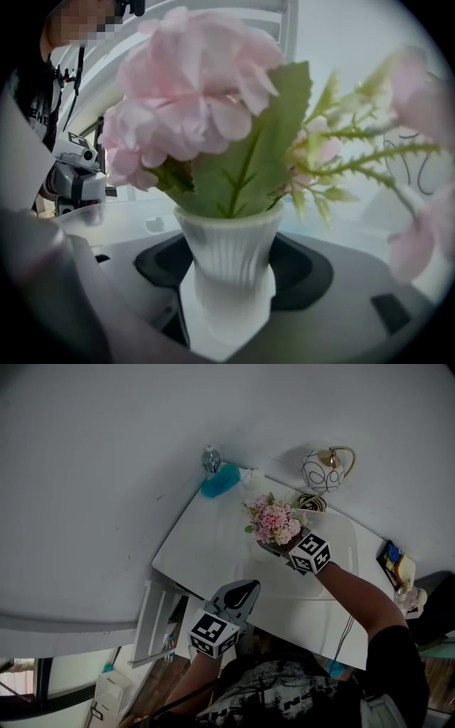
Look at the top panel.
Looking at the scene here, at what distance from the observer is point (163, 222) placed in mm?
416

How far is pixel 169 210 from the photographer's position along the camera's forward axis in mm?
464

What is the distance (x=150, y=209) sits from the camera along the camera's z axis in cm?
47.0

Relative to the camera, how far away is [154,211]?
1.496ft

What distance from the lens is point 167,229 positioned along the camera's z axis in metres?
0.394

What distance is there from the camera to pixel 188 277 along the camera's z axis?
180 millimetres

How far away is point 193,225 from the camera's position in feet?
0.199

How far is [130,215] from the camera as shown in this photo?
1.368 ft

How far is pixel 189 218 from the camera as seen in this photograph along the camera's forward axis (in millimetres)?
61
